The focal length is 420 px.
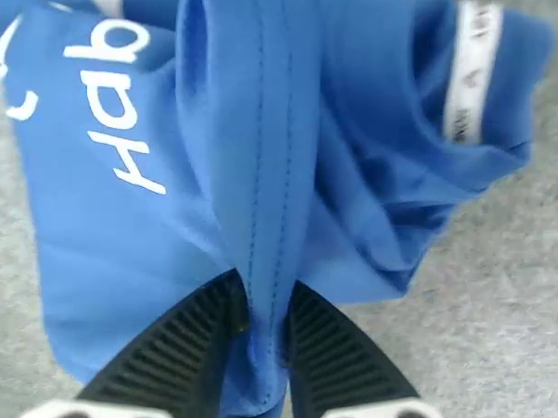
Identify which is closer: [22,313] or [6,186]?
[6,186]

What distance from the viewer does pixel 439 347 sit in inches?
8.79

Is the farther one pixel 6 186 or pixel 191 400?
pixel 6 186

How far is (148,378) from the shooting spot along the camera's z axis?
8.5 cm

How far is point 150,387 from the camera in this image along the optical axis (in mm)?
83

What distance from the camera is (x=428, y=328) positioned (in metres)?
0.218

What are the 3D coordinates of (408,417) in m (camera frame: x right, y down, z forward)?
(0.023, 0.037, 0.074)

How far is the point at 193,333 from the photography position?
10.0 cm

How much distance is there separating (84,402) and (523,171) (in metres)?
0.173

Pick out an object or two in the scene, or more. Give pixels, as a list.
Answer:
- blue shirt [253,157]

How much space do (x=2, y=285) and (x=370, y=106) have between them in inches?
8.12

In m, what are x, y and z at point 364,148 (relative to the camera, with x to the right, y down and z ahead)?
(0.028, -0.020, 0.136)

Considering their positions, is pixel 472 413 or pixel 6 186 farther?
pixel 472 413

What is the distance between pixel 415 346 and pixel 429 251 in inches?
2.42

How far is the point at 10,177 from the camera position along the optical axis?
18.6cm

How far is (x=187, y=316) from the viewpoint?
10.5 centimetres

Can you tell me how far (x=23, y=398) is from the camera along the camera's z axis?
0.872 ft
